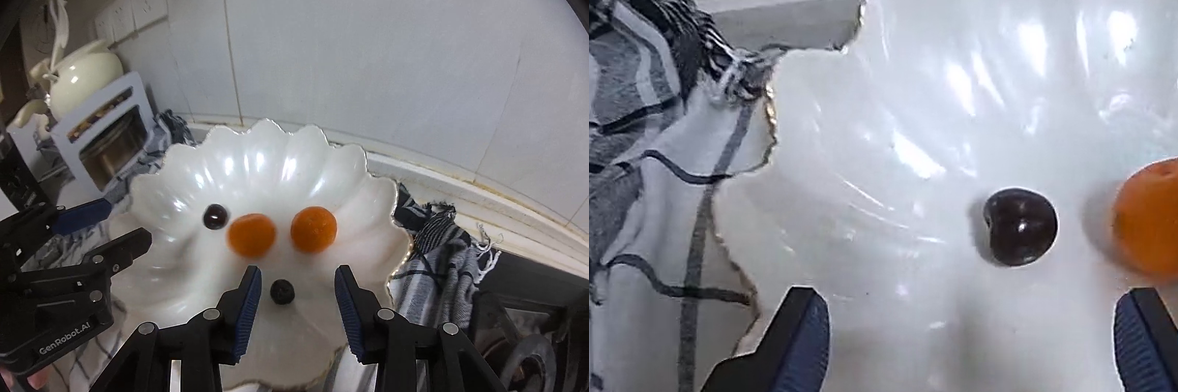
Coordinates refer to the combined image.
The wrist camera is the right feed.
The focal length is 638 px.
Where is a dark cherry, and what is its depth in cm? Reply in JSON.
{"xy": [1022, 226], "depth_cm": 22.8}
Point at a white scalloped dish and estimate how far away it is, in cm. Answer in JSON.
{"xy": [1063, 45], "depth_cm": 29.1}
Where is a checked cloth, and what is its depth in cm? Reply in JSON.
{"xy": [646, 220], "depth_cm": 25.8}
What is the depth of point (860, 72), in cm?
25.0
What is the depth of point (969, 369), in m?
0.209
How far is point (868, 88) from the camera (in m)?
0.251
